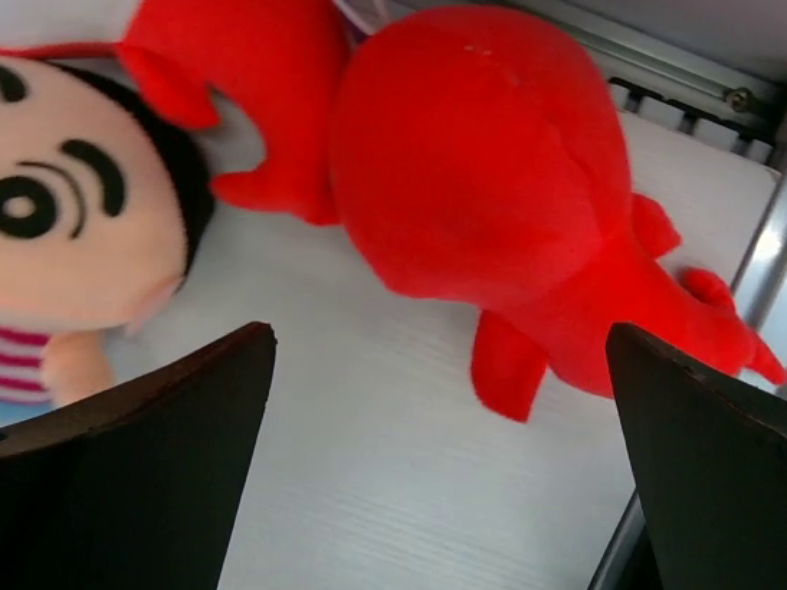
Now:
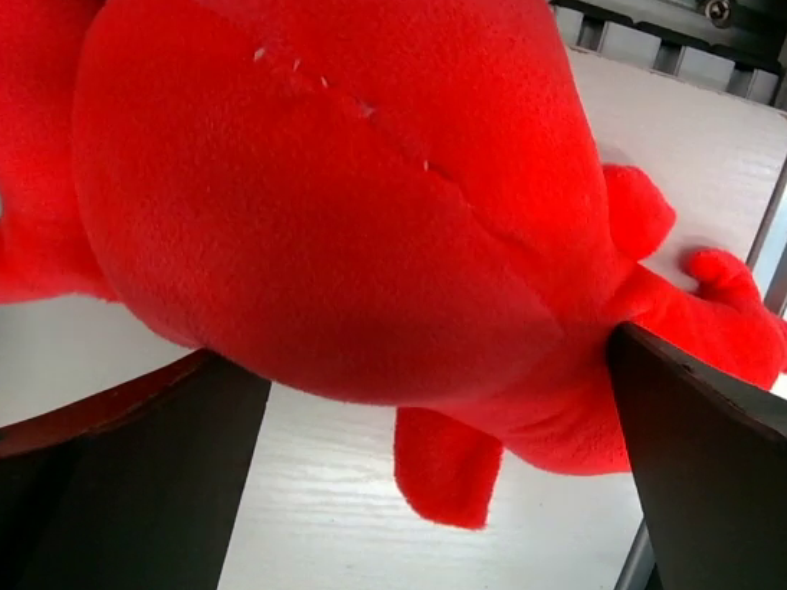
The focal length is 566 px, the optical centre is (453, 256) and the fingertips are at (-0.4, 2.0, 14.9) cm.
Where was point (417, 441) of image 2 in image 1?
[491, 341]
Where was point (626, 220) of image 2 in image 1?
[644, 230]
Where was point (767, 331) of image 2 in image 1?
[738, 333]
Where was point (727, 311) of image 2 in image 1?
[710, 310]
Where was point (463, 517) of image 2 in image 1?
[512, 409]
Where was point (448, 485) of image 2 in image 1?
[505, 381]
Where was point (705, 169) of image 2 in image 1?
[706, 207]
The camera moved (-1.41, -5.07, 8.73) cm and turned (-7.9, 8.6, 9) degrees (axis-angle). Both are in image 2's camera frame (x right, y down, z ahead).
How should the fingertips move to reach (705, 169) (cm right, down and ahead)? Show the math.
Same point in image 1: (706, 207)
Lens distortion: small
With the camera's turn undone = (706, 207) rotated by (7.9, -8.6, -9) degrees = (599, 100)
Parallax in x = 599 - 705 = -106 px
Pixels from centre = 599 - 453 = 146 px
Depth = (focal length * move right - pixels from centre * move ahead) / parallax = (566 * (-1.41) - 146 * 8.73) / (-106) = (-798.06 - 1274.58) / (-106) = -2072.64 / (-106) = 19.6 cm
Right of the camera = (x - centre x) * depth / focal length = (705 - 453) * 19.6 / 566 = 8.7 cm
Down from the camera = (y - centre y) * depth / focal length = (169 - 256) * 19.6 / 566 = -3.0 cm
Offset = (right, down, depth) - fingertips = (8.7, -3.0, 19.6) - (-0.4, 2.0, 14.9) = (9.1, -5.0, 4.7) cm
Between the fingers? no
